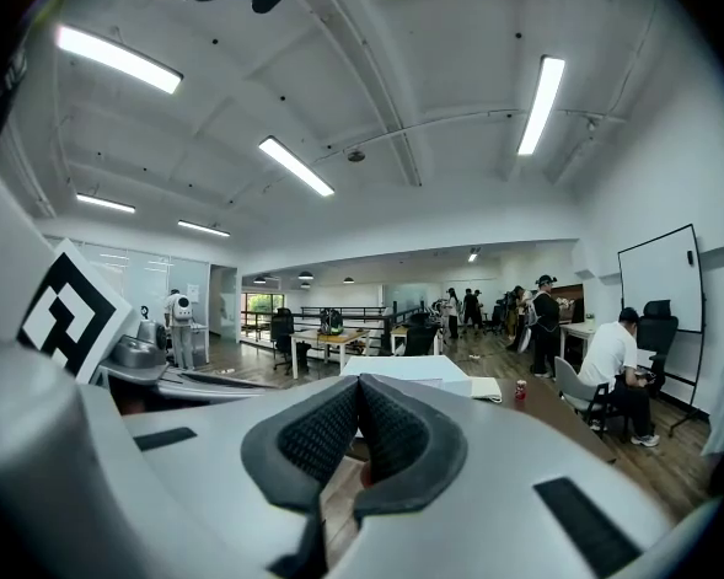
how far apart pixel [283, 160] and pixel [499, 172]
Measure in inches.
around 135.0 inches
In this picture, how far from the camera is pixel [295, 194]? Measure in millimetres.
around 3582 millimetres
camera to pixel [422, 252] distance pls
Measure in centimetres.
around 317.1 centimetres
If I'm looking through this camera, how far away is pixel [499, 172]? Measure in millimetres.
around 2460 millimetres
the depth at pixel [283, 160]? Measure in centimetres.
around 172.4 centimetres
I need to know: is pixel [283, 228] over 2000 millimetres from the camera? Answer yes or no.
yes
